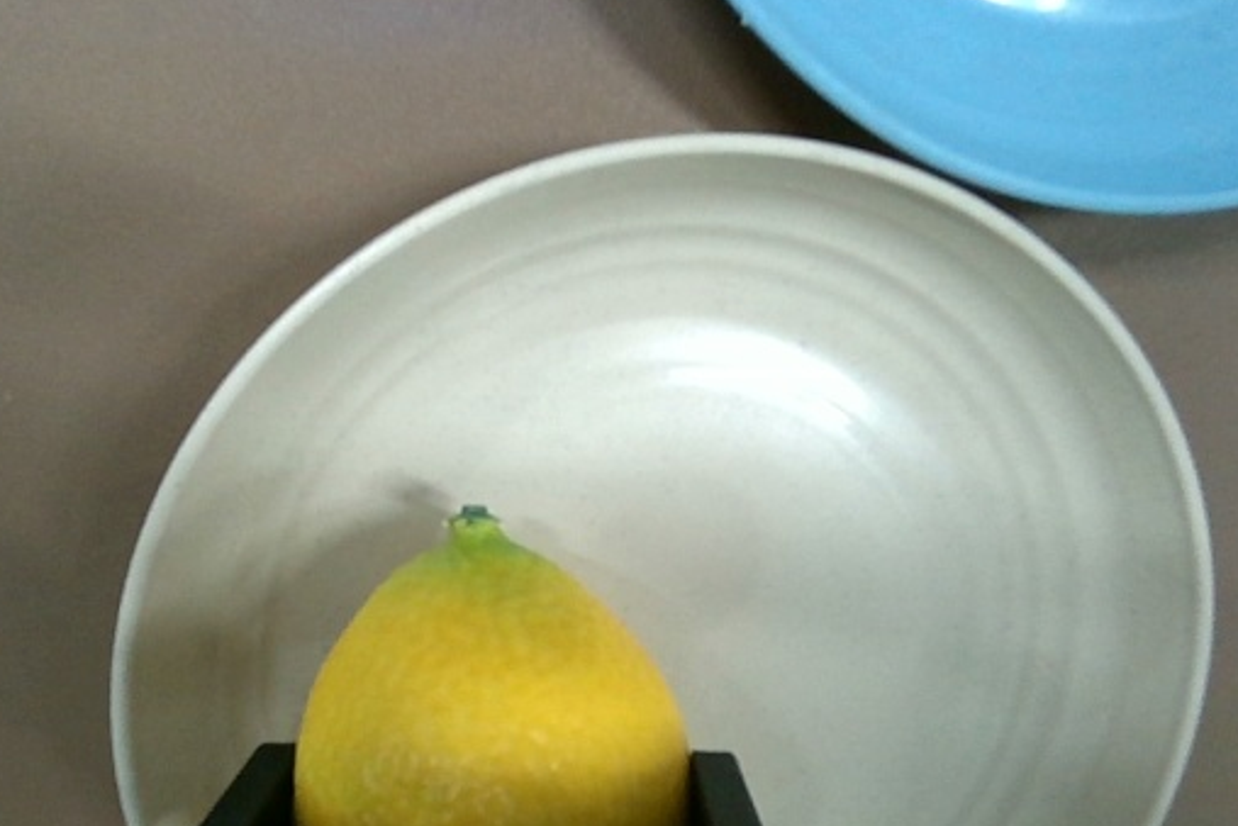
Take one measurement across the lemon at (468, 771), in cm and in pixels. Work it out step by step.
Real size ≈ 5.8 cm
Edges: (296, 771), (688, 771)
Apparent size = 688 - 296 = 392 px
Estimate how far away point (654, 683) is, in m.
0.146
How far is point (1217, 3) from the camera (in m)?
0.166
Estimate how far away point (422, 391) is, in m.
0.171
